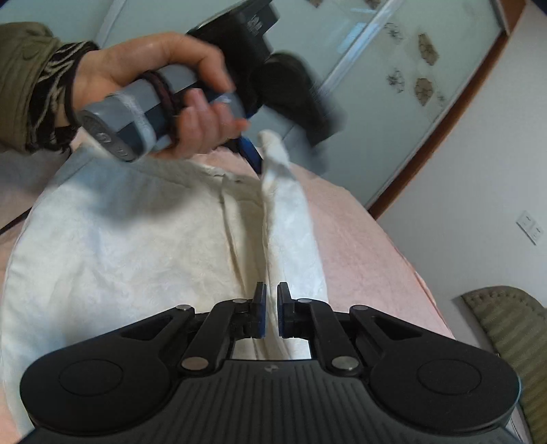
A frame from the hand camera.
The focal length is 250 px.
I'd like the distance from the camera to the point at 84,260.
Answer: Approximately 14.3 cm.
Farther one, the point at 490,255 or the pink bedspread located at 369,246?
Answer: The point at 490,255.
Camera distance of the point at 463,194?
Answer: Approximately 120.1 cm.
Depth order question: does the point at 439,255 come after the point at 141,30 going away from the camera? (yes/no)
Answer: Yes.
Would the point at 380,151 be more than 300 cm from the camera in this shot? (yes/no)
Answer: No.
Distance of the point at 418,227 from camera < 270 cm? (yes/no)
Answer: Yes.
